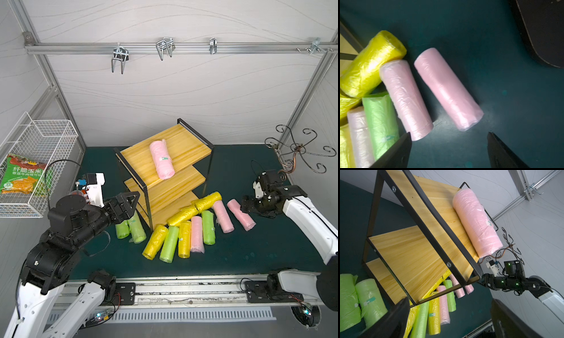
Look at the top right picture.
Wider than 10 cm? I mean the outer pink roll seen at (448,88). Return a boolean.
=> false
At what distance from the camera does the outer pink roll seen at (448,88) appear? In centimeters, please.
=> approximately 15.4 cm
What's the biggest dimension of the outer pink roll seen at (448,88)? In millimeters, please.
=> approximately 135 mm
